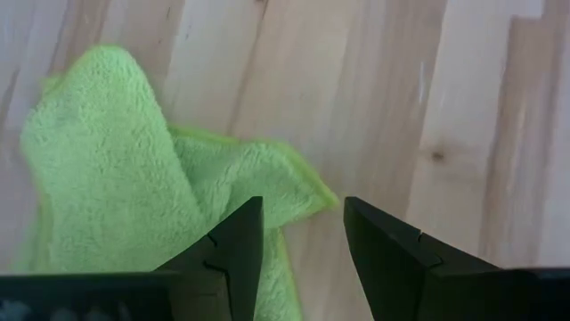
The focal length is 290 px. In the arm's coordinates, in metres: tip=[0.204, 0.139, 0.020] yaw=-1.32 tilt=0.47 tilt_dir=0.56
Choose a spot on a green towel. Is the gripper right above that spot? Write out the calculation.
Green towel: at (141, 181)
Going straight down, the gripper lands at: (314, 205)
Gap right in the image: about -0.081 m
Gap up in the image: about 0.010 m
Image right, in the arm's axes = (cos(yaw), sin(yaw)) = (cos(-1.32), sin(-1.32)) = (0.248, -0.969)
Image up, in the arm's axes = (-sin(yaw), cos(yaw)) = (0.969, 0.248)
Move = gap right * image right + gap up * image up = -0.081 * (0.248, -0.969) + 0.010 * (0.969, 0.248) = (-0.010, 0.081) m
Target = tip + move = (0.204, 0.139) + (-0.010, 0.081) = (0.194, 0.220) m
Distance to move = sqrt((-0.010)^2 + 0.081^2) = 0.082 m
Lined up (within 0.02 m)? 0.082 >= 0.02, so no
